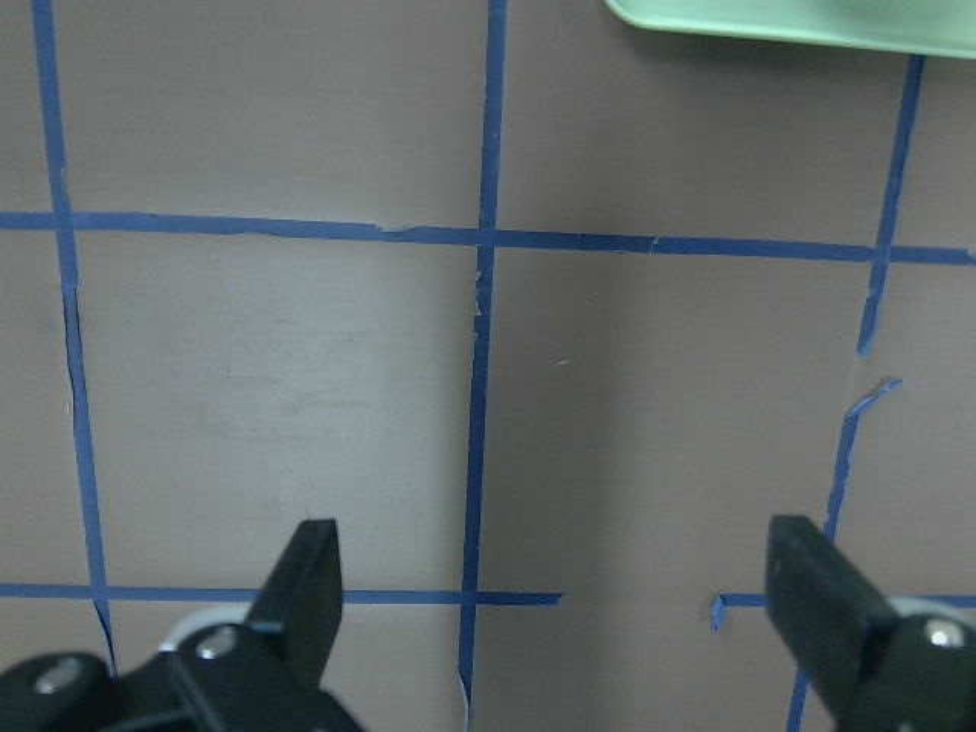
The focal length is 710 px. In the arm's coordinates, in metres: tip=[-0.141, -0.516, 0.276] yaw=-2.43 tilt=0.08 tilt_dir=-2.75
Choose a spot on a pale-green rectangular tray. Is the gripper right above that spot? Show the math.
Pale-green rectangular tray: at (912, 26)
Spot straight below the gripper: (497, 324)
Error right in the picture ≈ 0.235 m
Error up in the picture ≈ 0.162 m
Picture right, in the arm's axes = (cos(yaw), sin(yaw)) = (cos(-2.43), sin(-2.43)) = (-0.757, -0.653)
Picture up, in the arm's axes = (-sin(yaw), cos(yaw)) = (0.653, -0.757)
Move = error right × picture right + error up × picture up = 0.235 × (-0.757, -0.653) + 0.162 × (0.653, -0.757) = (-0.072, -0.276) m
New position = tip + move = (-0.141, -0.516) + (-0.072, -0.276) = (-0.213, -0.792) m
Distance to move = √((-0.072)² + (-0.276)²) = 0.285 m
Lined up (within 0.02 m)? 0.285 ≥ 0.02, so no
